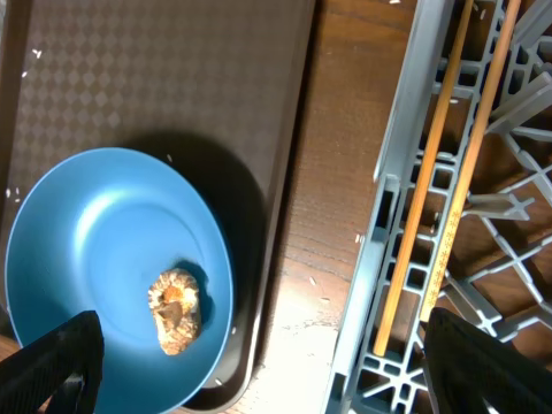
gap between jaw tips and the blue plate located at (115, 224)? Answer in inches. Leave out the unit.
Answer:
10.3
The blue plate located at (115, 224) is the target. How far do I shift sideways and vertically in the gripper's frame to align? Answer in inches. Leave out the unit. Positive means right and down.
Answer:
(-5.2, 3.1)
